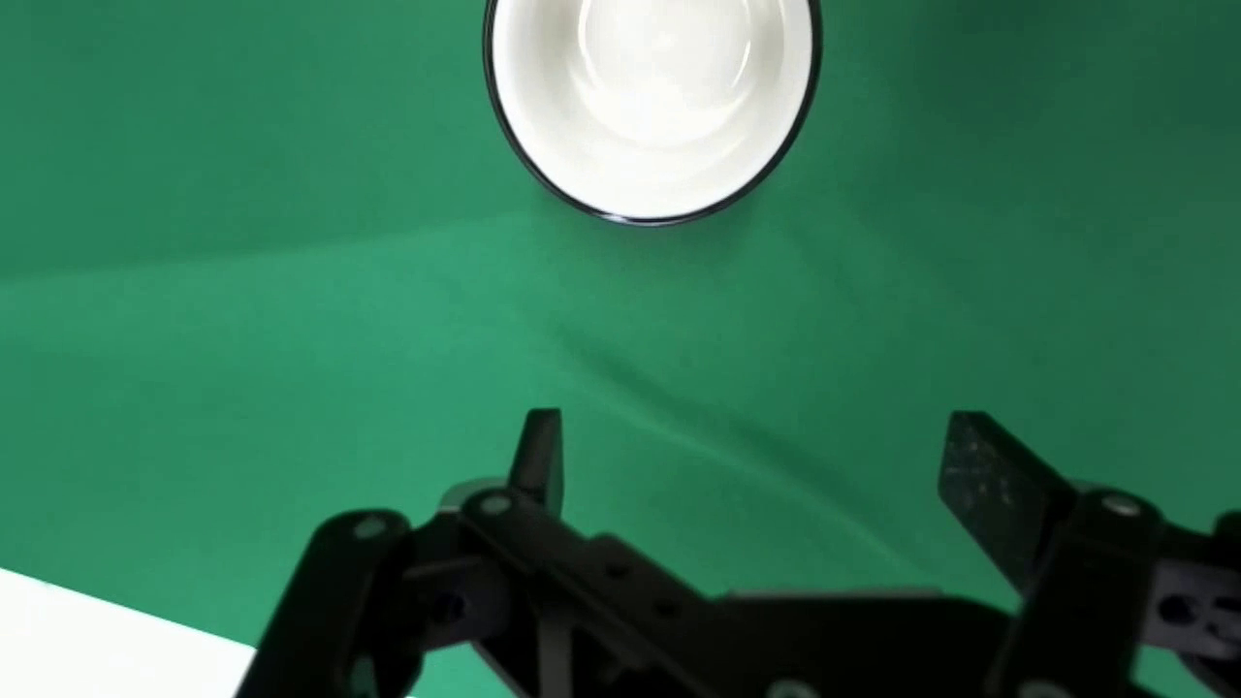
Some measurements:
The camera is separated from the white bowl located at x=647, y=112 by 28 centimeters.
